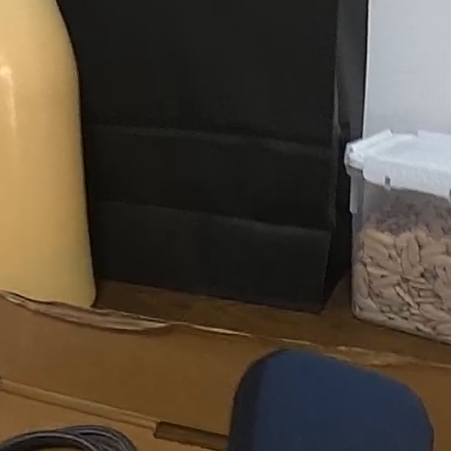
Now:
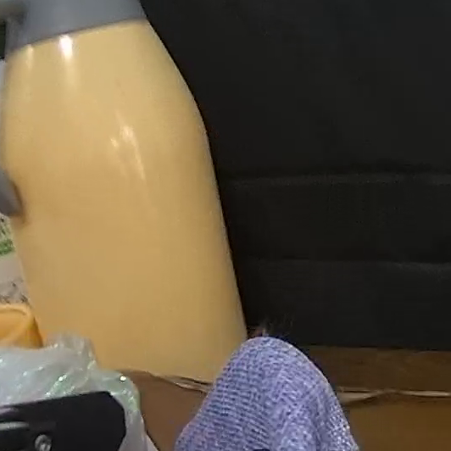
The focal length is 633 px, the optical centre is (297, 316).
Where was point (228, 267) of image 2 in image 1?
[80, 203]
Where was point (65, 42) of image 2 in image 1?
out of view
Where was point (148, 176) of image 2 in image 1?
[15, 112]
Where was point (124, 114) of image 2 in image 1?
[2, 53]
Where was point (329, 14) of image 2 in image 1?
out of view
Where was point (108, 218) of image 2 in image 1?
out of view
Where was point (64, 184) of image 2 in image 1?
out of view
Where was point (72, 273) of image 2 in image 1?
out of view
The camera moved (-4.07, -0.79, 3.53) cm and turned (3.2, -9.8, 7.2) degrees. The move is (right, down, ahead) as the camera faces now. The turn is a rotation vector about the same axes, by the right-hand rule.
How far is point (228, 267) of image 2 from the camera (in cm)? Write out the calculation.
Same point in image 1: (80, 203)
Lens distortion: too large to triangulate
Depth: about 41.0 cm
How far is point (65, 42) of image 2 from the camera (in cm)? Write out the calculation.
Same point in image 1: out of view, so can't triangulate
Depth: about 31.6 cm
